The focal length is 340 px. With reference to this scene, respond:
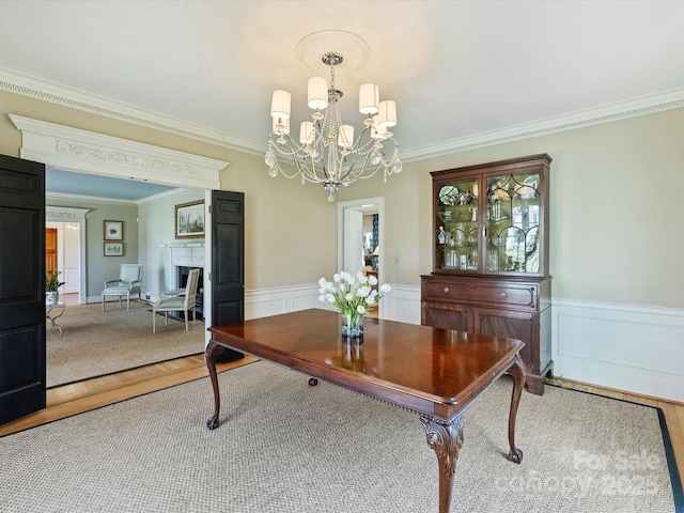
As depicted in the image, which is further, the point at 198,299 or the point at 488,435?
the point at 198,299

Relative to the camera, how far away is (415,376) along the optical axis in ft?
4.98

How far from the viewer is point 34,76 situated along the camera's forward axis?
2.65 m

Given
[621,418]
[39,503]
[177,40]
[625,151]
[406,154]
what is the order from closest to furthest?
[39,503], [177,40], [621,418], [625,151], [406,154]

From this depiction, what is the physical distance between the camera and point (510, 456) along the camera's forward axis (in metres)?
2.06

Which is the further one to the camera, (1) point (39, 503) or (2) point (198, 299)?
(2) point (198, 299)

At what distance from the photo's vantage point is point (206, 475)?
1930 millimetres

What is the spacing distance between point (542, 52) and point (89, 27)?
113 inches

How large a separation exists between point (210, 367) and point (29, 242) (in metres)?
1.73

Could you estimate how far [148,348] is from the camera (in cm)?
446

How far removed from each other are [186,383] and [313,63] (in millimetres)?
3008

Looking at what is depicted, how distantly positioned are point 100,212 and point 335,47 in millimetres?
8667

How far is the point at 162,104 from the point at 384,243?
3.01 metres

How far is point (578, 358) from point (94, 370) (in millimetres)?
4985

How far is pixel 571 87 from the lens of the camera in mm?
2752

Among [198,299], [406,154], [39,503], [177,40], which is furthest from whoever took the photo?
[198,299]

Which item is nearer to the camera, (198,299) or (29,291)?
(29,291)

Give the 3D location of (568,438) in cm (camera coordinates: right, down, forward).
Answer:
(152, 123, 230)

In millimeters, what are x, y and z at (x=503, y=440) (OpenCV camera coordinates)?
(1080, 1229, 2277)

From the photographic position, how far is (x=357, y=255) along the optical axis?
596 cm

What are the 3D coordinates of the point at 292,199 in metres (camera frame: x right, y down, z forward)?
(-0.70, -0.80, 4.80)

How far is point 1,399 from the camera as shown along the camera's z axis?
248 cm

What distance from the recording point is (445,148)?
4.14 meters
